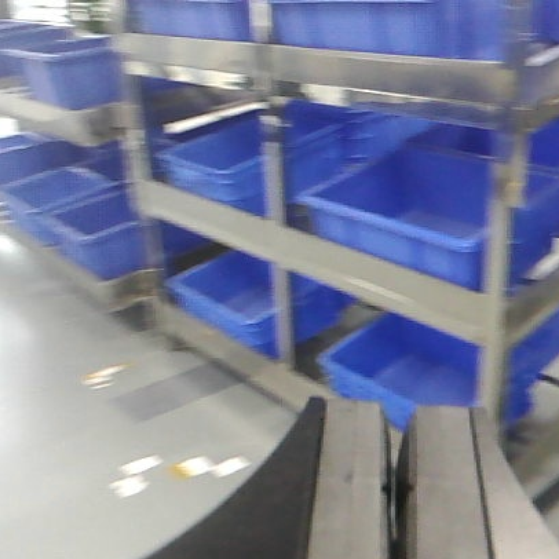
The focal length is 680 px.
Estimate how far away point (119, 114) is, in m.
2.175
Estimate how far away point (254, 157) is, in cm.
208.3
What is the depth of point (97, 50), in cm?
202.9
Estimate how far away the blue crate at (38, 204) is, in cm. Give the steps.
Real span ≈ 33.8 cm
Edges: (18, 224), (77, 168)
Span in pixels = √((77 − 18)² + (224 − 168)²) = 81 px
Distance = focal length × real span / span in pixels = 680 × 33.8 / 81 = 283.8 cm
